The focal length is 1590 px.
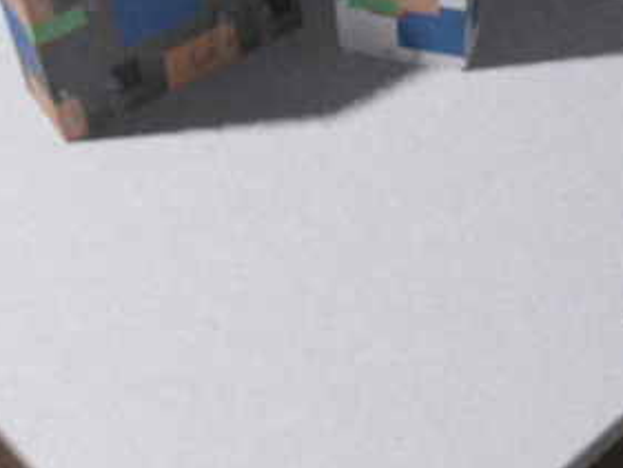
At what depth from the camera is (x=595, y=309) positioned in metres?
1.00

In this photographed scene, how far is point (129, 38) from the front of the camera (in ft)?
3.51

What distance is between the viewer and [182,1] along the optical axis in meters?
1.07

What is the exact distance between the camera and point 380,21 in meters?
1.10

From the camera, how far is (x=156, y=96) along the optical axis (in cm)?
112.5

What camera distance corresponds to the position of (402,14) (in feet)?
3.58

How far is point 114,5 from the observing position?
104.0 centimetres

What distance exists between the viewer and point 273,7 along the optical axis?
1126mm
